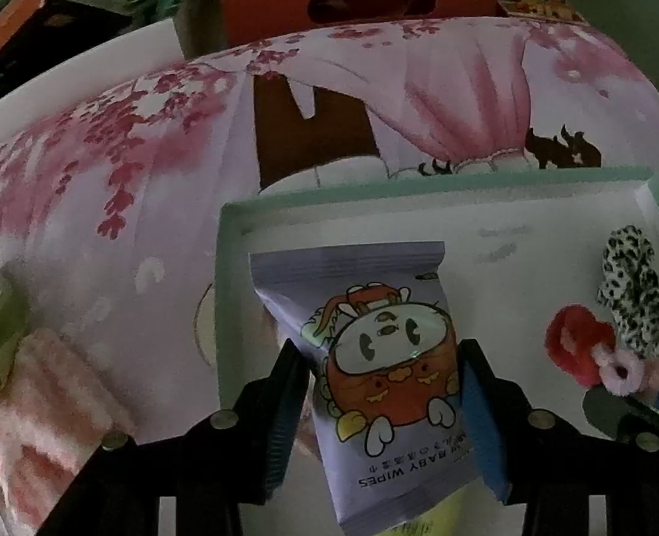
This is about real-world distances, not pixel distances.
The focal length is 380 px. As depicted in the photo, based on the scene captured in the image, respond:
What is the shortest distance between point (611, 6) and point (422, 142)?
3.138ft

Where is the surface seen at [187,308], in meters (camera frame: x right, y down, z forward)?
(-0.081, 0.023, 0.203)

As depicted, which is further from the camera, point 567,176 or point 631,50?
point 631,50

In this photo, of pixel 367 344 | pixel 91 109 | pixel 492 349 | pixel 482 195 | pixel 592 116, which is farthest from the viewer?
pixel 91 109

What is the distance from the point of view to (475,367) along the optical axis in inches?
3.84

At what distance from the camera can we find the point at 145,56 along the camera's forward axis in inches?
11.34

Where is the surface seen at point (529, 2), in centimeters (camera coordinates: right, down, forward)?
(27.5, -38.3, 38.6)

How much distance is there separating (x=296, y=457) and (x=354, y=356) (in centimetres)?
10.0

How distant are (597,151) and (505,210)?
11.8cm

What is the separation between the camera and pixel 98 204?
0.234 m

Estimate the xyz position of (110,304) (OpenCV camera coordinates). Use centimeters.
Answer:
(-13.6, 2.3, 20.5)

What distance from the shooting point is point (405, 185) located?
0.197 m

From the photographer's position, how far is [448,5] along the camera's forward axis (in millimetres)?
353

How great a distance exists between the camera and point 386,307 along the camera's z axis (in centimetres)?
10.3

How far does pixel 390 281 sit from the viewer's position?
108 mm

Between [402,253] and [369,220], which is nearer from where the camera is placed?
[402,253]

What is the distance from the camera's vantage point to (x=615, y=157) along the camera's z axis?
22.7cm

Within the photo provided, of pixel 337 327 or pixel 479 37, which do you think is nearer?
pixel 337 327

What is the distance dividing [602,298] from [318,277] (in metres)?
0.170

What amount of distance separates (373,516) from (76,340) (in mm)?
198

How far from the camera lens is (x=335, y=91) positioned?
261 millimetres

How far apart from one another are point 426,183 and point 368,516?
6.40 inches

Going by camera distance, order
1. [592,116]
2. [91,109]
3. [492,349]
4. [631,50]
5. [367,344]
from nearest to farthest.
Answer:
[367,344], [492,349], [592,116], [91,109], [631,50]
